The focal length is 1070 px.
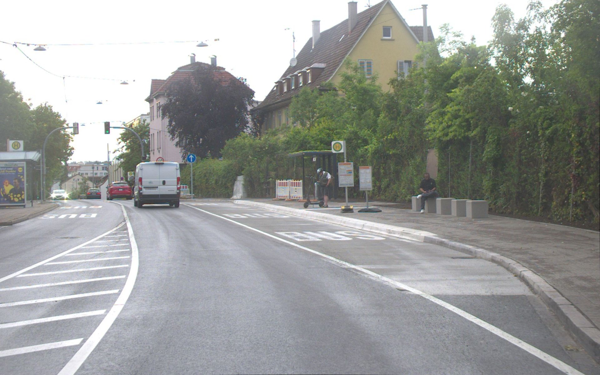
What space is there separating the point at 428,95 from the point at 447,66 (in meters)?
6.68

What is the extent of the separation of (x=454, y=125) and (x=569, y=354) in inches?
1143

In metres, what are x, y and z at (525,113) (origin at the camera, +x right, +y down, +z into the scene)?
(7.03, -2.15, 33.16)

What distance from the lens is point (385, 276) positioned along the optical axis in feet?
52.4

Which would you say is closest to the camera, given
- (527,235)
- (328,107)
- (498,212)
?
(527,235)

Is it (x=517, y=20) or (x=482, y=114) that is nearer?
(x=517, y=20)

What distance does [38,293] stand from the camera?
44.9ft

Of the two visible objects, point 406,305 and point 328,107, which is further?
point 328,107

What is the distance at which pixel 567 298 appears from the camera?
12.0 m

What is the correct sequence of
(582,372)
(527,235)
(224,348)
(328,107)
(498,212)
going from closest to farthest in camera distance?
(582,372) → (224,348) → (527,235) → (498,212) → (328,107)

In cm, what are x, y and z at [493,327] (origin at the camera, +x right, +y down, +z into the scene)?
(192, 140, 1049)

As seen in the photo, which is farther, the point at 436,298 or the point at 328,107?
the point at 328,107

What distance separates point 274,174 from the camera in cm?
6663

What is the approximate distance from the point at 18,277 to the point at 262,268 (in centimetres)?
382

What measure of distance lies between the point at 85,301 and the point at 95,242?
1163cm

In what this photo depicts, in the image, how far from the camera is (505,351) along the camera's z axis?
29.9 feet

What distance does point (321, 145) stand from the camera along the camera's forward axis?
204 ft

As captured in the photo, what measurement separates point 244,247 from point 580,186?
9584 millimetres

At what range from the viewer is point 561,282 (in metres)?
13.6

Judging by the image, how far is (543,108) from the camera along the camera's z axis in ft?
96.9

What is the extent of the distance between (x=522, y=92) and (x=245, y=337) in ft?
72.2

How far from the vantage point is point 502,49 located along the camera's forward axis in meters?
31.8

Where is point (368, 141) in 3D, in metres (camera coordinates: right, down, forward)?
(3.77, -2.23, 57.04)
